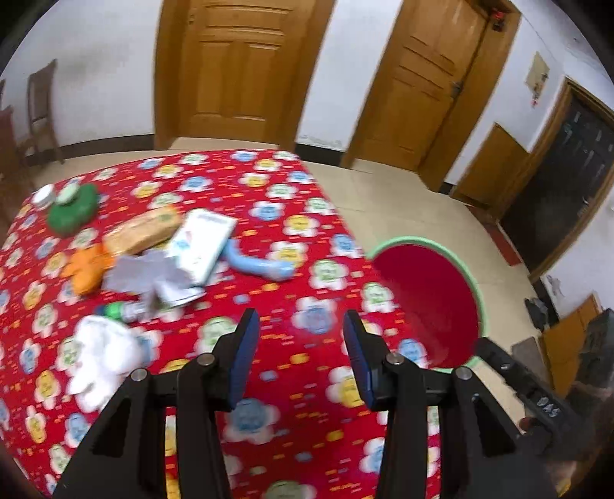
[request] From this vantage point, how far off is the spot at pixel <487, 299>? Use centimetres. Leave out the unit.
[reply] 113.5
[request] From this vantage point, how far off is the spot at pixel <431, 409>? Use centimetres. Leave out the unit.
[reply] 17.0
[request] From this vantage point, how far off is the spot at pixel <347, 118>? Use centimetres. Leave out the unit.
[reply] 132.3
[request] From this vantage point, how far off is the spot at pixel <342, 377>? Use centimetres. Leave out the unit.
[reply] 17.8
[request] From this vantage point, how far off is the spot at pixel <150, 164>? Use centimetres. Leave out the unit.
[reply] 30.0
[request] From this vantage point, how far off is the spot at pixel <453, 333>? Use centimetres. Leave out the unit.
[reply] 35.3
